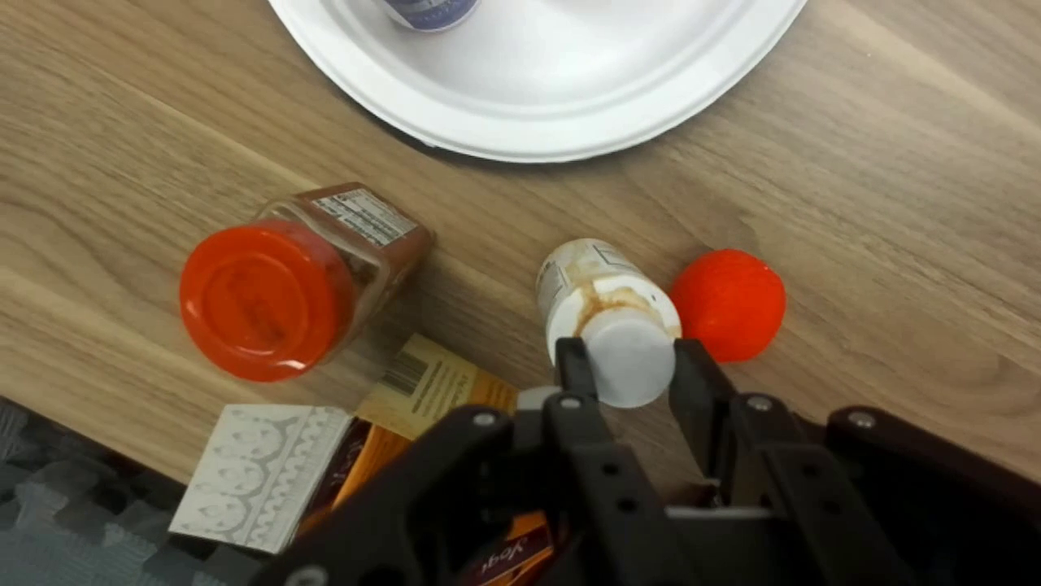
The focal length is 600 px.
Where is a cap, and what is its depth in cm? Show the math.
Position in the image: (265, 277)
Edges: (184, 322), (351, 279)
Size in pixels = sqrt((351 - 184)^2 + (322 - 279)^2) = 172 px
Physical size ≈ 4.5 cm
Distance from the camera = focal length * physical size / size in pixels = 600 * 4.5 / 172 = 15.7 cm
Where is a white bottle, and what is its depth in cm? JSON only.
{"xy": [605, 306], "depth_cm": 17.5}
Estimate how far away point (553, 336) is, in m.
0.183
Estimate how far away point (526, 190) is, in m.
0.250
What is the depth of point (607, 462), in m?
0.099
